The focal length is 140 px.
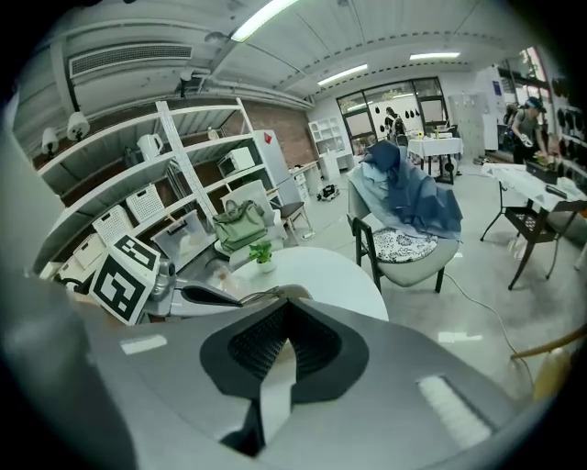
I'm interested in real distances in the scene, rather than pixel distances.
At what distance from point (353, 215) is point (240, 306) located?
1.810 feet

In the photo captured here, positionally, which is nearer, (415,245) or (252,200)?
(415,245)

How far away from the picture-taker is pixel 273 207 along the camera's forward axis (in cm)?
187.2

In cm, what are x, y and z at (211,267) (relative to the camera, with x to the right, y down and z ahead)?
(-103.0, 46.1, 160.5)

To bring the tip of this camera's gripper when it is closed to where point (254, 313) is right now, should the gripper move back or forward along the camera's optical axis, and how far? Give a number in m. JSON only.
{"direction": "back", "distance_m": 0.026}

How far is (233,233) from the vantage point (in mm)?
1129

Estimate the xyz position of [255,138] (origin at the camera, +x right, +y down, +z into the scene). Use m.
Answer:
(-0.468, -1.204, 1.560)

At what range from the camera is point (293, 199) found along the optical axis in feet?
7.44

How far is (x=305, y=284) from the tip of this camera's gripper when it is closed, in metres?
0.23

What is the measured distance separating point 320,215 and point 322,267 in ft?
6.06

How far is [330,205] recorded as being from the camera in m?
2.32

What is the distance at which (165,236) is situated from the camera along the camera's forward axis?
840 millimetres

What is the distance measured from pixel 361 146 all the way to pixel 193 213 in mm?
5051

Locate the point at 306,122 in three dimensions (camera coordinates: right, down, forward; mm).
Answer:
(495, -3611, 3885)

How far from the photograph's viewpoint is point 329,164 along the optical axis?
12.405 ft

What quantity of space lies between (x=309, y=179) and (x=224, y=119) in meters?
2.02

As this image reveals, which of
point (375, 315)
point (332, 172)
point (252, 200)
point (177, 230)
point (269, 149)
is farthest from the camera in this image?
point (332, 172)

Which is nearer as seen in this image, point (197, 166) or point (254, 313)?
point (254, 313)

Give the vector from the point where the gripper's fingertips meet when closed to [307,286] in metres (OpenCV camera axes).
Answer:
(0.044, 0.075, 0.201)

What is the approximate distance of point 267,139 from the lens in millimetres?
1771

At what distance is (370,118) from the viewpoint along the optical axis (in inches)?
128.43

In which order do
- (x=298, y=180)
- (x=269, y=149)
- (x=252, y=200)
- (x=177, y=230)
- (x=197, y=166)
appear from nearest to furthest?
1. (x=177, y=230)
2. (x=252, y=200)
3. (x=197, y=166)
4. (x=269, y=149)
5. (x=298, y=180)

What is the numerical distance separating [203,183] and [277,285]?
6.181 feet

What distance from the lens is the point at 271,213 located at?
1.23 meters

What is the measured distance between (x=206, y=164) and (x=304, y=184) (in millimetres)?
1716

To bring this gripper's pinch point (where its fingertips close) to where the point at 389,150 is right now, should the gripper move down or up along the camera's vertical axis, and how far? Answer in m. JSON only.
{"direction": "up", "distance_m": 0.424}

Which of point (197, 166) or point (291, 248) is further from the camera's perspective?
point (197, 166)
